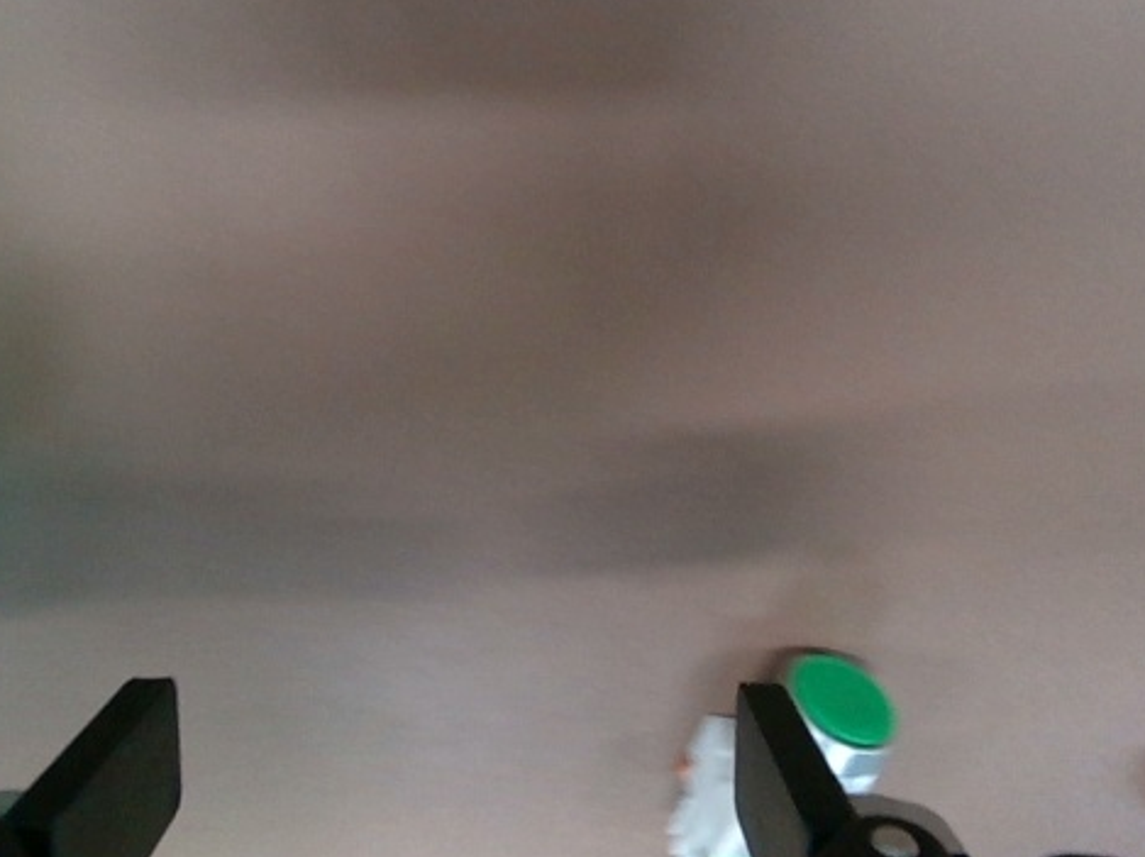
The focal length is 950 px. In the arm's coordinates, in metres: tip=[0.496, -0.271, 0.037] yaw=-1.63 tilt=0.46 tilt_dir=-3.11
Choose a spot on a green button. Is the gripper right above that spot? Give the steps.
Green button: at (836, 689)
Where the gripper would land: (460, 529)
Gap right in the image ~ 0.084 m
Gap up in the image ~ -0.042 m
Image right, in the arm's axes = (cos(yaw), sin(yaw)) = (cos(-1.63), sin(-1.63)) = (-0.059, -0.998)
Image up, in the arm's axes = (-sin(yaw), cos(yaw)) = (0.998, -0.059)
Move = gap right * image right + gap up * image up = 0.084 * (-0.059, -0.998) + (-0.042) * (0.998, -0.059) = (-0.047, -0.081) m
New position = tip + move = (0.496, -0.271) + (-0.047, -0.081) = (0.449, -0.352) m
Distance to move = sqrt((-0.047)**2 + (-0.081)**2) = 0.094 m
Lined up (within 0.02 m)? 0.094 >= 0.02, so no
